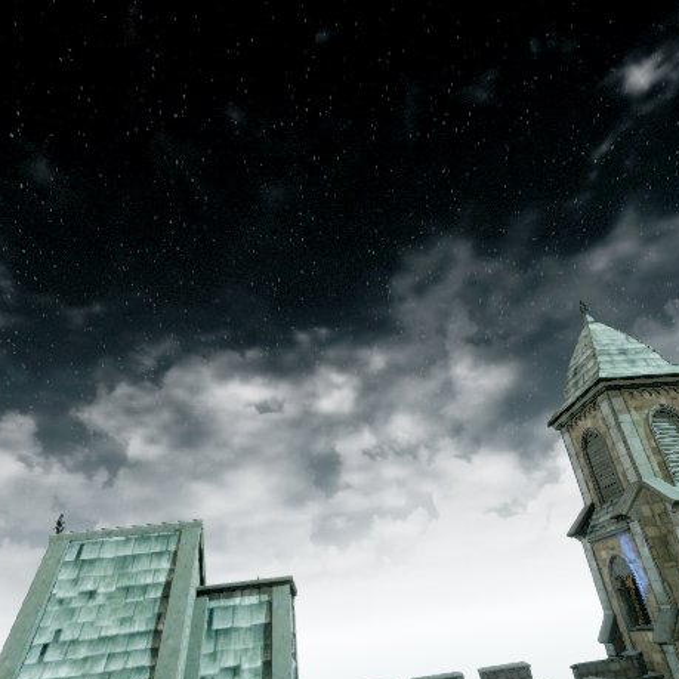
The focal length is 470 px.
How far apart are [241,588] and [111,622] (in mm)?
4398

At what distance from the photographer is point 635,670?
17.2 metres

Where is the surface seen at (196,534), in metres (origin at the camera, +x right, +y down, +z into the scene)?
(-5.54, 7.86, 18.21)

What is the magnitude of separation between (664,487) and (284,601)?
1630 cm

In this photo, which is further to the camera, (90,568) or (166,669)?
(90,568)

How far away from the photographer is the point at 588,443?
23643mm

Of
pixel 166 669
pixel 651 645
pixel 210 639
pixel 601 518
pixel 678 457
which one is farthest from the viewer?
pixel 601 518

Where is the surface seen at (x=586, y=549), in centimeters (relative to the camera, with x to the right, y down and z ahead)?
(1253, 1084, 2226)

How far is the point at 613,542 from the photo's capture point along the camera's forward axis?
20295mm

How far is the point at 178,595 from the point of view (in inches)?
632

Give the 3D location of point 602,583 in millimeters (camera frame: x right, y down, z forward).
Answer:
(12659, 11905, 20905)

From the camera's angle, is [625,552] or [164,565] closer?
[164,565]

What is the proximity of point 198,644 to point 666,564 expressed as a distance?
18.3m

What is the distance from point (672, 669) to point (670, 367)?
44.6ft

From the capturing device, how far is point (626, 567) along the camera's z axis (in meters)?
19.5

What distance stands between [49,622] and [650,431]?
2524cm

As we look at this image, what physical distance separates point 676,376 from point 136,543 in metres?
25.5

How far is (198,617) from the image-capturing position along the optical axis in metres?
16.7

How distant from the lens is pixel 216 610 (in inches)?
671

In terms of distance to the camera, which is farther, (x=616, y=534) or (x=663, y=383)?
(x=663, y=383)

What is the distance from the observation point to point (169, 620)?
603 inches

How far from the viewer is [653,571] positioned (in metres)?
17.8

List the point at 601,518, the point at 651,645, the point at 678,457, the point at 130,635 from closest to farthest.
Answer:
the point at 130,635 < the point at 651,645 < the point at 678,457 < the point at 601,518
